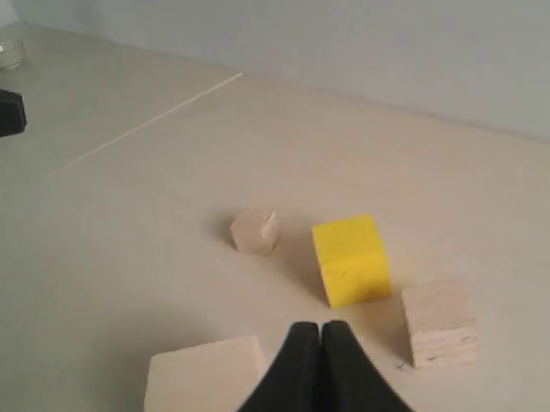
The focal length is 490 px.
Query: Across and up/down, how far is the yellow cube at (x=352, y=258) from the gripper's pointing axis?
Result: To center the yellow cube at (x=352, y=258) on the tool axis, the gripper moves 1.4 in right and 4.5 in down.
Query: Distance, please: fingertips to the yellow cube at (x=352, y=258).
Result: The separation between the fingertips and the yellow cube at (x=352, y=258) measures 13.0 in.
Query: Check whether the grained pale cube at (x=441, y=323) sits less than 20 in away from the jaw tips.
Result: Yes
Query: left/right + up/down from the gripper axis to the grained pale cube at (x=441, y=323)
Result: To line the gripper up with the grained pale cube at (x=441, y=323) in its own frame, it should move 4.0 in right and 5.5 in down.
